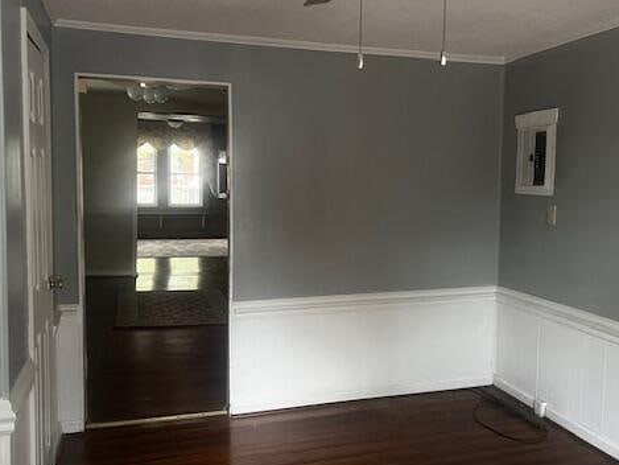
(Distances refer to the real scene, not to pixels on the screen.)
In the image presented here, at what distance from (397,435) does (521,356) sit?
1.04 m

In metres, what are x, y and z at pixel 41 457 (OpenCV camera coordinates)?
(-1.14, 0.96, 2.61)

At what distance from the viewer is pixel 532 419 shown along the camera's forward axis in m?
3.47

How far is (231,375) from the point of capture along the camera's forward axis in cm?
360

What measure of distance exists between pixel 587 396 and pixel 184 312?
4.03 meters

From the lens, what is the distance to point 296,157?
3.59m

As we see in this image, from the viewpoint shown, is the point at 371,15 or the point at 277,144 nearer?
the point at 371,15

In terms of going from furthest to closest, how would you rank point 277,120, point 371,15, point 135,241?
point 135,241
point 277,120
point 371,15

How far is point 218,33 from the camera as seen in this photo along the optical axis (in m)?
3.37

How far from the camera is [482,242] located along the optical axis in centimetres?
398

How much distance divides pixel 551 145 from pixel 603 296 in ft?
3.06

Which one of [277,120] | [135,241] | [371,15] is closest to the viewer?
[371,15]

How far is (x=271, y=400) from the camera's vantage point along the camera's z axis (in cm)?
367

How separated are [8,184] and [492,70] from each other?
10.2 ft

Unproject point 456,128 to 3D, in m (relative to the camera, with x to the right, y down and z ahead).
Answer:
(0.98, -0.70, 3.87)

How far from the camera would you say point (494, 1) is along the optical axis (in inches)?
106

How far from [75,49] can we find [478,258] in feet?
9.16

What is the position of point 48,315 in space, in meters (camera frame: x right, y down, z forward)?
(-1.24, 0.39, 2.90)

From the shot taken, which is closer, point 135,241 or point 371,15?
point 371,15

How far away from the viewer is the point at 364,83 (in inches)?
145

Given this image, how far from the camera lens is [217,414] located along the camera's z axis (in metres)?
3.63

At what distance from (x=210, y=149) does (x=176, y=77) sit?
8353 millimetres
